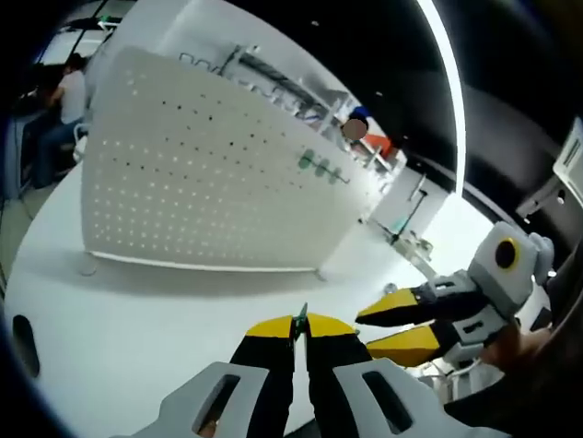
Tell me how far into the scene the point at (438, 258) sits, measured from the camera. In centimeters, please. 411.9 centimeters
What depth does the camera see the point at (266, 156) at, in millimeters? 334 millimeters
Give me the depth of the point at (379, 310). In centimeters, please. 11.3 centimeters
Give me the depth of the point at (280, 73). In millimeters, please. 1842 millimeters
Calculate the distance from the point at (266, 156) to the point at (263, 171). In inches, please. 1.2 inches
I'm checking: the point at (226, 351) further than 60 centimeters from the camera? no
